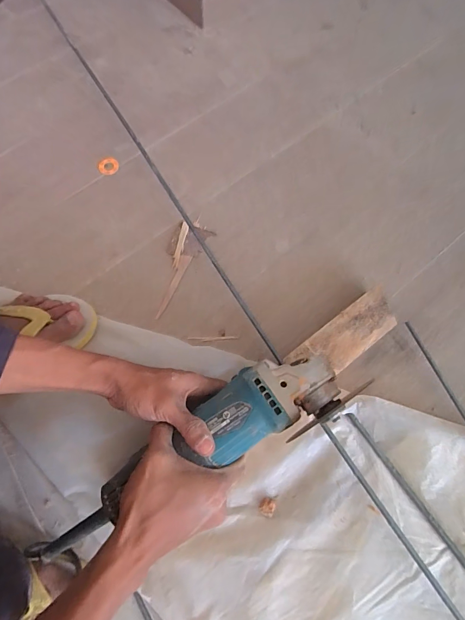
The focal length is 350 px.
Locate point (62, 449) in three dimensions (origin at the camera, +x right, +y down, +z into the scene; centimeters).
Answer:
(-19.8, 16.2, 40.6)

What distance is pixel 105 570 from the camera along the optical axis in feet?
0.828

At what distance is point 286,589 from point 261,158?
581 mm

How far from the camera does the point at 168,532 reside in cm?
27.6

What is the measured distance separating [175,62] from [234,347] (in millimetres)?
555

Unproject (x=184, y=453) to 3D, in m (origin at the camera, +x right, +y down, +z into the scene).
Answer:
(-0.043, 0.129, 0.312)

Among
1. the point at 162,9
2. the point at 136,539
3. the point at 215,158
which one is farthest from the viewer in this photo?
the point at 162,9

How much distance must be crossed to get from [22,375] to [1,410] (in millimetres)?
166

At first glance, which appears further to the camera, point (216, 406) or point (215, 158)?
point (215, 158)

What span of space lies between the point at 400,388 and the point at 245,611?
0.986ft

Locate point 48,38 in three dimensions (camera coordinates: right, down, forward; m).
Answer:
(-0.353, -0.521, 0.667)

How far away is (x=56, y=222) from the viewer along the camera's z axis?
530mm

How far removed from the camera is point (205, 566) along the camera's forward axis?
14.45 inches

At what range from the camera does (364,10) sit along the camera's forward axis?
0.732m

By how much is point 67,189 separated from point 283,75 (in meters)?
0.439

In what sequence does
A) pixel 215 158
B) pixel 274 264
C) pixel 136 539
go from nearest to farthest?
pixel 136 539, pixel 274 264, pixel 215 158

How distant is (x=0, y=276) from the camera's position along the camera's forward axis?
496 millimetres

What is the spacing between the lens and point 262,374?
329mm

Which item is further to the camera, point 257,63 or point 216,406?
point 257,63

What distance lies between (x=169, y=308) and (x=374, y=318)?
10.65 inches

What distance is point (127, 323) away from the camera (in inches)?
18.45

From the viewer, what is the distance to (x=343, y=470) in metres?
0.399
